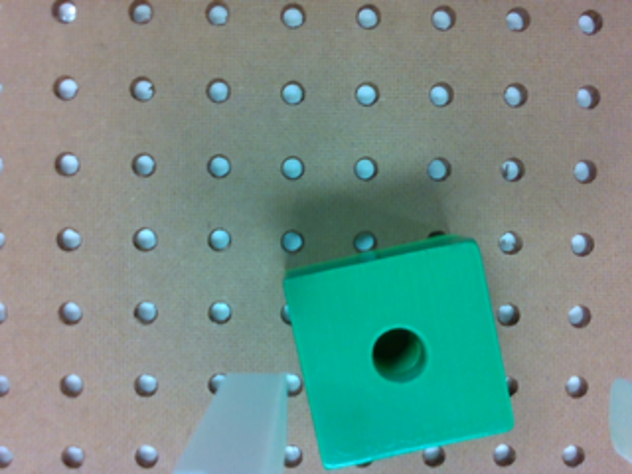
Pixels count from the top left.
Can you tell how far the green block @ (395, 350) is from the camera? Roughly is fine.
About 20 cm
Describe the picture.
A green block with a round hole in it sits on a brown board covered in rows of small holes, with pale gripper fingers at the lower edges.
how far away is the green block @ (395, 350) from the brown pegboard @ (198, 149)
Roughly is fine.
About 10 cm
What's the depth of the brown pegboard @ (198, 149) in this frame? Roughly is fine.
About 21 cm
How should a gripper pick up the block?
Close the fingers squarely on two opposite sides of it, keeping clear of the board beneath.
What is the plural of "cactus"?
Cacti or cactuses
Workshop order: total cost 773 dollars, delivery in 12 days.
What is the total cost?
The total cost is 773 dollars.
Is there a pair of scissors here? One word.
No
